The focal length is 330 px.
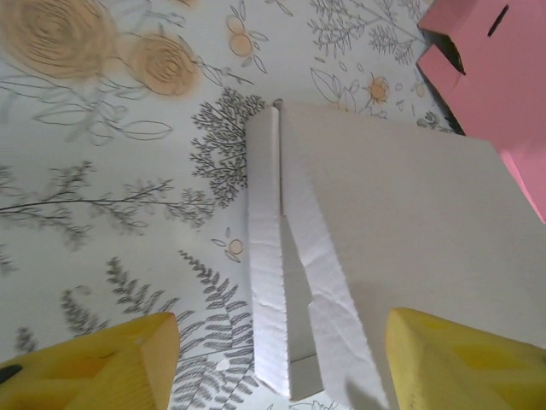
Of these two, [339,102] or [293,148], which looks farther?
[339,102]

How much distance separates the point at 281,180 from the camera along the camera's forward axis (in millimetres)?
151

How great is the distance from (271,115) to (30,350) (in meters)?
0.133

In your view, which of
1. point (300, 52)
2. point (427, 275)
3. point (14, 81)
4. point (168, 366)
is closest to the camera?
point (168, 366)

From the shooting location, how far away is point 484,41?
0.862 ft

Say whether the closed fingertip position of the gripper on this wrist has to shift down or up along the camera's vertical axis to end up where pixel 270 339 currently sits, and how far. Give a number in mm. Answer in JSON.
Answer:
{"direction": "down", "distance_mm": 29}

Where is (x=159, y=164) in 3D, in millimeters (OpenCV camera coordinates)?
(-52, -18, 147)

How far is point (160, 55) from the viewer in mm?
147

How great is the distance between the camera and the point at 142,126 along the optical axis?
143 mm

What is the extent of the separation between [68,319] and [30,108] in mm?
81

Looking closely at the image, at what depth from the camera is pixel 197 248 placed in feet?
0.512

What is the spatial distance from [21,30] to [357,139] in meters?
0.144

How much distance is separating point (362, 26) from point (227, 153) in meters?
0.133

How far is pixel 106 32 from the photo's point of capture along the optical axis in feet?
0.443

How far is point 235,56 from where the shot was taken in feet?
0.547

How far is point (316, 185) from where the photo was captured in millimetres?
136

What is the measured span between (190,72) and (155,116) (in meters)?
0.028

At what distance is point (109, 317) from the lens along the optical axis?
135 mm

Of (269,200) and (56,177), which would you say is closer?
(56,177)

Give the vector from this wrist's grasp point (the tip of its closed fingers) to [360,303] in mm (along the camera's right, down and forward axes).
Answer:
(28, 1, 25)

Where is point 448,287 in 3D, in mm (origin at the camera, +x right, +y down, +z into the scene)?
(77, 36, 147)

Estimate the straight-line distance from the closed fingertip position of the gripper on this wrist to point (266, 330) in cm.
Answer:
7.0

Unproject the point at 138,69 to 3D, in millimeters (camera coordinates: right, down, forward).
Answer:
(-59, -58, 142)

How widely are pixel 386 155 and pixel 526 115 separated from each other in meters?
0.229

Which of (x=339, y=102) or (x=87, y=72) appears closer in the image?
(x=87, y=72)

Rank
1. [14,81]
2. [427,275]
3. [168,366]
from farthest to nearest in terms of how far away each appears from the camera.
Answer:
[427,275] → [14,81] → [168,366]

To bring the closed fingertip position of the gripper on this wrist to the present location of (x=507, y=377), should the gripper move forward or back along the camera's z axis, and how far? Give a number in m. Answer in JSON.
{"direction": "back", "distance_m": 0.035}
